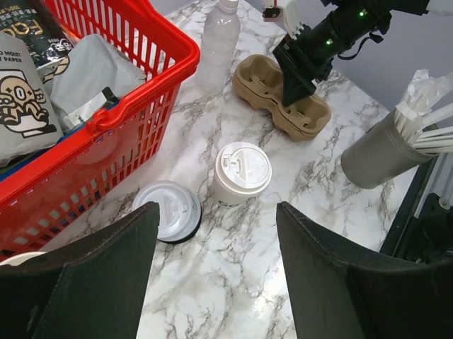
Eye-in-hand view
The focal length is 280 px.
Estimate the straight-line distance from the gripper tips to the red basket at pixel (x=141, y=106). Measure in cm. No need to be exact. Digits only.
18

If I wanted my jaws lined up with the loose lid at pixel (x=168, y=210), how far would I slide sideways? Measure in cm. No need to be exact.
9 to the left

Operator check: the takeout coffee at pixel (x=242, y=173) left or right of TCP?
right

how much further does the gripper need to advance to be level with the takeout coffee at pixel (x=242, y=173)
Measure in cm. No need to be exact. Digits only.
18

Along the gripper's pointing direction, how far is the fingertip plane from the loose lid at pixel (x=168, y=210)? Measure in cm. No need to be exact. Digits only.
15

